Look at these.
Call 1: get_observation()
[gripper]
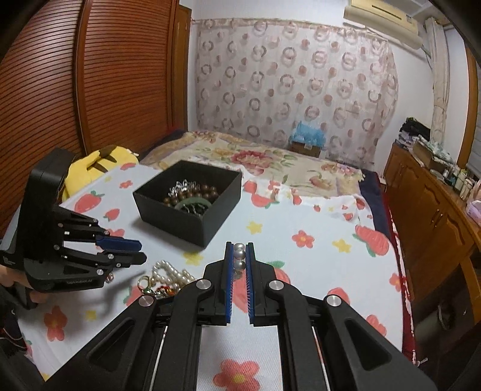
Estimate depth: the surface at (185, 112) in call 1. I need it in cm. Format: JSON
{"result_cm": 211.6}
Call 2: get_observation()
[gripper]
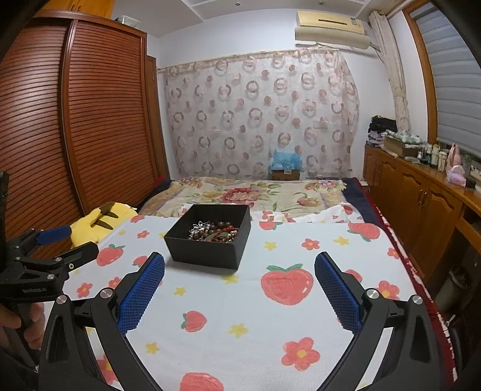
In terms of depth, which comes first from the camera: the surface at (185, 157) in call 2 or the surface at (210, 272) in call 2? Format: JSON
{"result": "surface at (210, 272) in call 2"}
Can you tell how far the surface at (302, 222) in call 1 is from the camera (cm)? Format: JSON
{"result_cm": 29.3}
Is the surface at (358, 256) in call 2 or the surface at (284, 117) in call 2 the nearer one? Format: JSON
{"result": "surface at (358, 256) in call 2"}
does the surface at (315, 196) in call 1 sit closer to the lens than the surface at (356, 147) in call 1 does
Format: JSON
{"result": true}
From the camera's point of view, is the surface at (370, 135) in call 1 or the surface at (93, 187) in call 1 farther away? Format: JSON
{"result": "surface at (370, 135) in call 1"}
